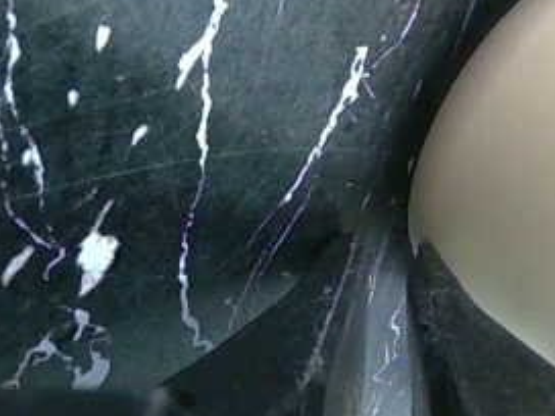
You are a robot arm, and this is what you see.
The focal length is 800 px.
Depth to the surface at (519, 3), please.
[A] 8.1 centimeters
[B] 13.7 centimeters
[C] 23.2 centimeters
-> B
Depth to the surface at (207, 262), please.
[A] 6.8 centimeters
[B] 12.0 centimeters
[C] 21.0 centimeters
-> B
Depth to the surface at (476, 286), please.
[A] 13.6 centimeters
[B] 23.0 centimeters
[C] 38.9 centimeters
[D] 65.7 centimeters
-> A
